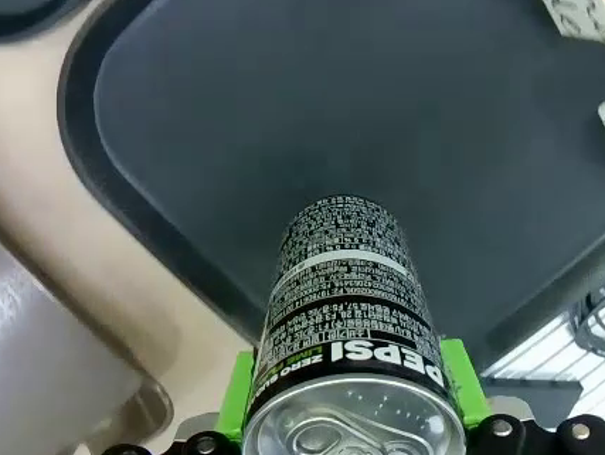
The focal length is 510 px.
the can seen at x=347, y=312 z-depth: 12.2 centimetres
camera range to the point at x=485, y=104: 22.7 centimetres
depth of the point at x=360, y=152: 23.5 centimetres
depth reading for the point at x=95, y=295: 26.3 centimetres
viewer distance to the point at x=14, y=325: 26.7 centimetres
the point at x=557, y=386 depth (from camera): 49.0 centimetres
